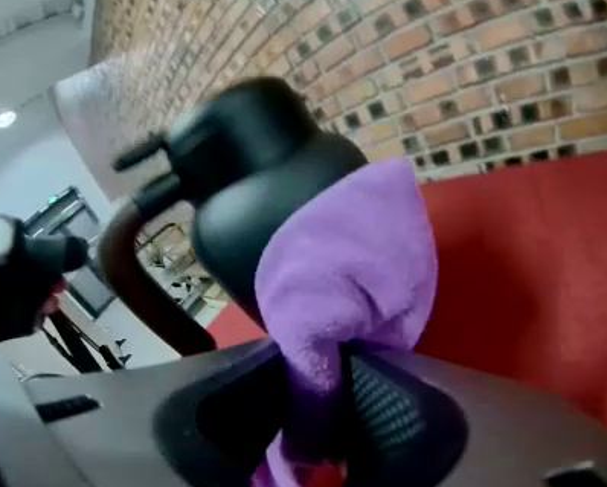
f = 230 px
Camera distance of the purple cloth near (348, 260) (cm)? No need to be exact.
The z-distance from the camera to the purple cloth near (348, 260) is 10 centimetres.
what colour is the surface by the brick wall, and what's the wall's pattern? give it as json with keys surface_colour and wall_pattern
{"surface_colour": "red", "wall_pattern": "brick"}
The spot at (194, 29) — depth (cm)? No need to be exact.
In camera coordinates, the spot at (194, 29) has a depth of 60 centimetres.
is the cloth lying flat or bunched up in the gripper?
it's bunched up where the gripper is pinching it.
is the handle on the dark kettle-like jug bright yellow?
no, the handle is brown.
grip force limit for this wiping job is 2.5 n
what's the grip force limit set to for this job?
the grip force limit is 2.5 n.
